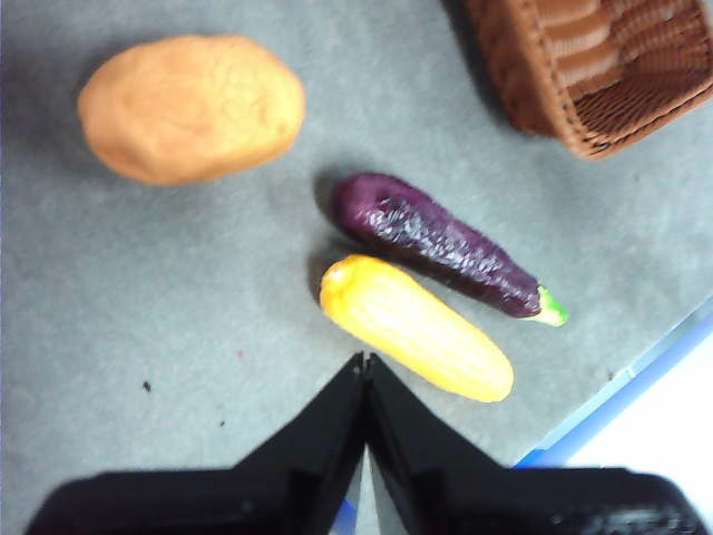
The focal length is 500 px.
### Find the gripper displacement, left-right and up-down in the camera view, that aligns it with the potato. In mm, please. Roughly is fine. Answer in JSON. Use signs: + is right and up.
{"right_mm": -67, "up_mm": 61}

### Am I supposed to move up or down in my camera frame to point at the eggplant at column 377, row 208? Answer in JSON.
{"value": "up"}

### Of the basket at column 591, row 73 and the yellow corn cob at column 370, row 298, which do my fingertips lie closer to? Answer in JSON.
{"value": "yellow corn cob"}

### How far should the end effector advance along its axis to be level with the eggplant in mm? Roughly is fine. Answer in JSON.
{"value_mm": 127}

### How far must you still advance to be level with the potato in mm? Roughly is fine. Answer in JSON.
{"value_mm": 82}

